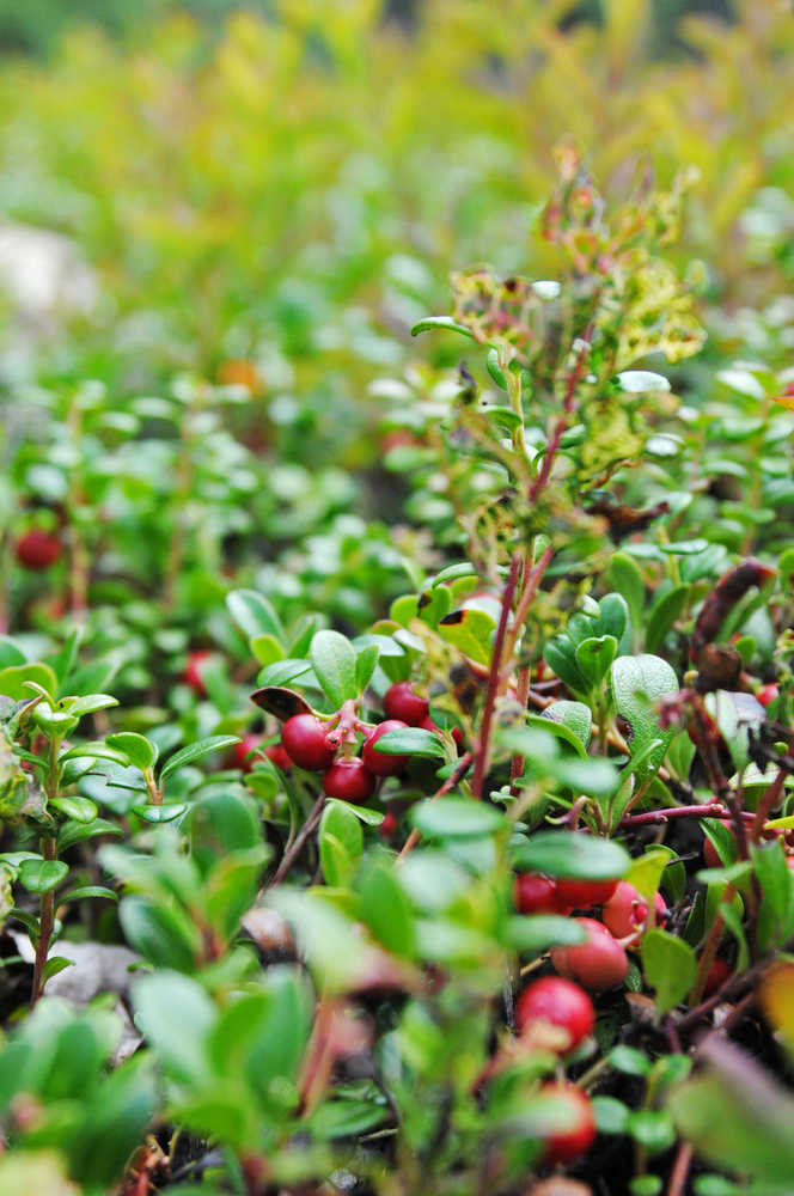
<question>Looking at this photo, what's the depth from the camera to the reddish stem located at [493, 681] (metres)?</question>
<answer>about 0.156m</answer>
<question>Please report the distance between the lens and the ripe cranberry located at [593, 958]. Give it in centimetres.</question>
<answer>about 16.1cm</answer>
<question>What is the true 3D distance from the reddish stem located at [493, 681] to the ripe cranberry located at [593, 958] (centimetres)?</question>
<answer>about 3.5cm</answer>
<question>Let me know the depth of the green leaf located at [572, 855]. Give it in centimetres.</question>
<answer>about 14.5cm</answer>
